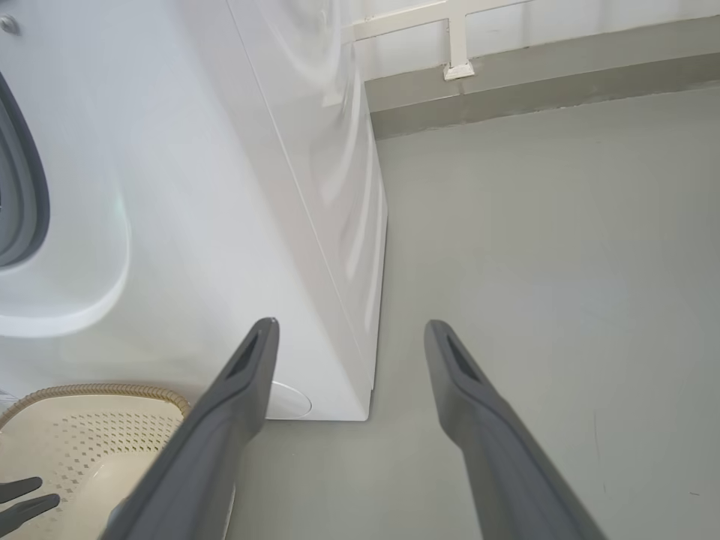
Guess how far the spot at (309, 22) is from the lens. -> Depth: 305 mm.
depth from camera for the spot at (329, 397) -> It's roughly 375 mm from the lens.
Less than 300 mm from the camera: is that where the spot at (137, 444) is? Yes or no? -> no
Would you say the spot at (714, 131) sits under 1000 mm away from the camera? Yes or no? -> yes
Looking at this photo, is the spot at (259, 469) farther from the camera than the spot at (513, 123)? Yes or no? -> no
